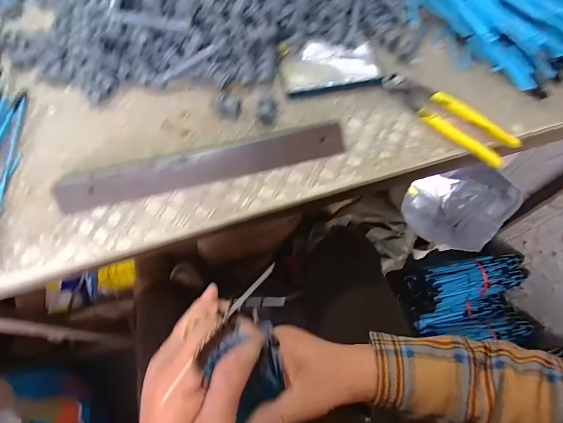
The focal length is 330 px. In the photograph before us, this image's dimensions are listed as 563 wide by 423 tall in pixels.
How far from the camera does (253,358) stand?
210 millimetres

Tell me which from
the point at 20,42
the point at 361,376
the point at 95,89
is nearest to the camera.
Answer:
the point at 361,376

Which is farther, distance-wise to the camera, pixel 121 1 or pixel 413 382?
pixel 121 1

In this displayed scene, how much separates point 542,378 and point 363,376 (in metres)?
0.138

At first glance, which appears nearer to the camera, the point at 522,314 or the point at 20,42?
the point at 20,42

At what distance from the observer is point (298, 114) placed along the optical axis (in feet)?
1.332

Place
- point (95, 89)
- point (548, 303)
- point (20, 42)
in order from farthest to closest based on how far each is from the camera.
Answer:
point (548, 303) → point (20, 42) → point (95, 89)

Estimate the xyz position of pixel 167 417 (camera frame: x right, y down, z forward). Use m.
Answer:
(-0.065, 0.117, 0.186)

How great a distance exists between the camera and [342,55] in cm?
43.5

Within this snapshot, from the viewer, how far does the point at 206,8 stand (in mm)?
410

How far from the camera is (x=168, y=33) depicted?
0.408m

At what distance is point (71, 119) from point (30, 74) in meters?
0.099

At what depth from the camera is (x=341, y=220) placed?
980 mm

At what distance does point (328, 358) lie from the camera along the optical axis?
27.4 centimetres

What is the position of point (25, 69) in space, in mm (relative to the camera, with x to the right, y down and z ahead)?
(-343, -190, 439)

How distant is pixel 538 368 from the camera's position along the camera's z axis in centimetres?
26.3

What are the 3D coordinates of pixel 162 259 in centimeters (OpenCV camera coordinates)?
(-34.3, 14.0, 94.7)

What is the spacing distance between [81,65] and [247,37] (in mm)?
219

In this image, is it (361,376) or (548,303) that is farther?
(548,303)

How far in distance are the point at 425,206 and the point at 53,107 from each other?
100.3cm

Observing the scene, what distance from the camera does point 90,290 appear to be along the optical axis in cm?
89.5

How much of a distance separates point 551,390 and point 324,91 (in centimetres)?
37.0
